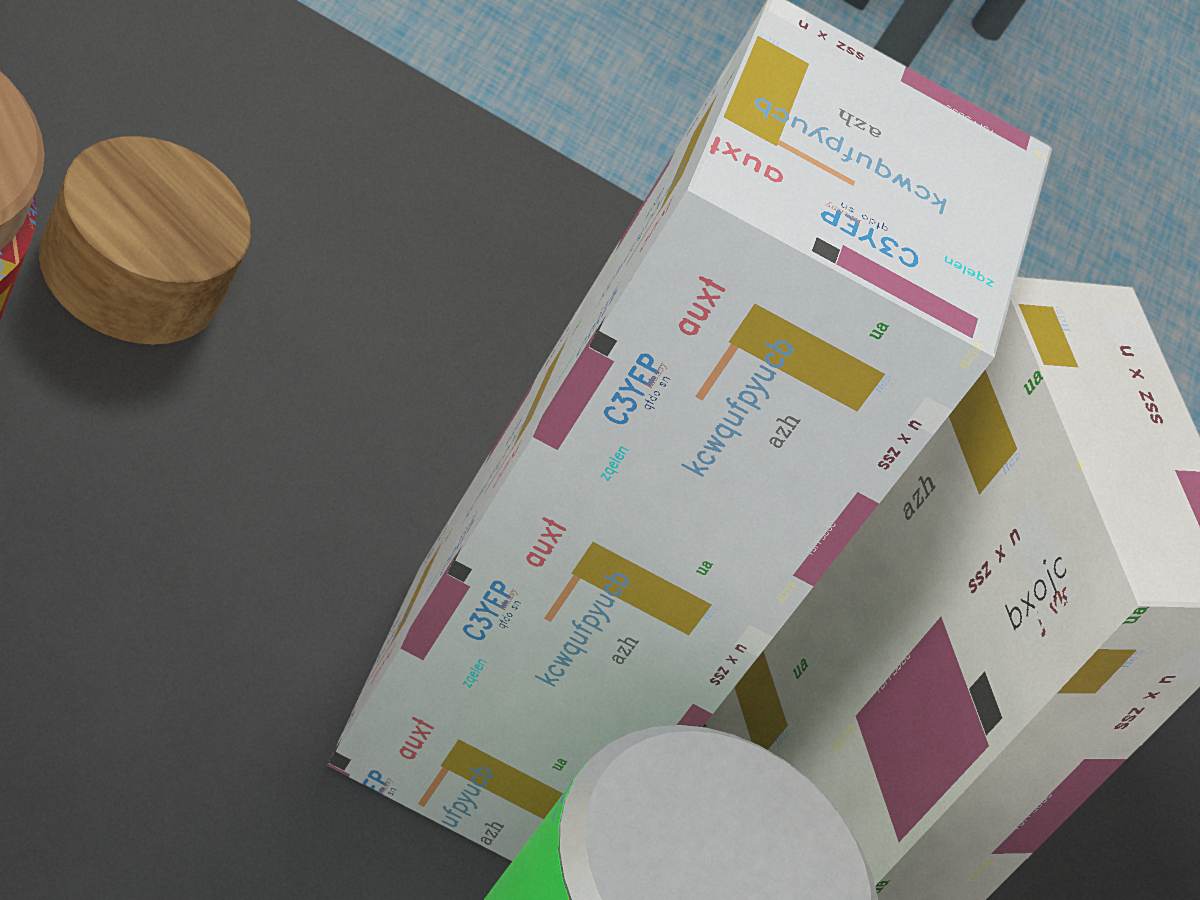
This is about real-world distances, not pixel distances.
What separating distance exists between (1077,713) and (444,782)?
0.158m

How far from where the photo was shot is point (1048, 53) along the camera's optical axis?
7.785 feet

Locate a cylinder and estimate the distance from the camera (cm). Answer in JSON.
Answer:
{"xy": [144, 240], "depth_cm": 74.5}

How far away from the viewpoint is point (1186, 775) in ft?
2.687

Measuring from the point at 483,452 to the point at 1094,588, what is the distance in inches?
8.93

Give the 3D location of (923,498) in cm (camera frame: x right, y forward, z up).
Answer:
(7.7, 66.9, -1.2)

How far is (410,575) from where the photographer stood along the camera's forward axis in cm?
74.7

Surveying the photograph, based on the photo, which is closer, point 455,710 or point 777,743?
point 455,710

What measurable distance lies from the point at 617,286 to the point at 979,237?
0.250ft

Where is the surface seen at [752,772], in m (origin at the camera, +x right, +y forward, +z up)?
(0.033, 0.606, -0.069)

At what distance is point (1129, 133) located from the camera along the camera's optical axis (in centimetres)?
234.9

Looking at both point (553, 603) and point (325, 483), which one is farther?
point (325, 483)

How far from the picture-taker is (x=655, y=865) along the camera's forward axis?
1.903 feet

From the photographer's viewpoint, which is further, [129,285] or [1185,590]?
[129,285]

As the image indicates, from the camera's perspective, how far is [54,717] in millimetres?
676

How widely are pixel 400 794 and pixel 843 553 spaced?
0.125 meters

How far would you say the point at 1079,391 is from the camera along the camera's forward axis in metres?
0.629

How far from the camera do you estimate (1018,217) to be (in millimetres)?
584
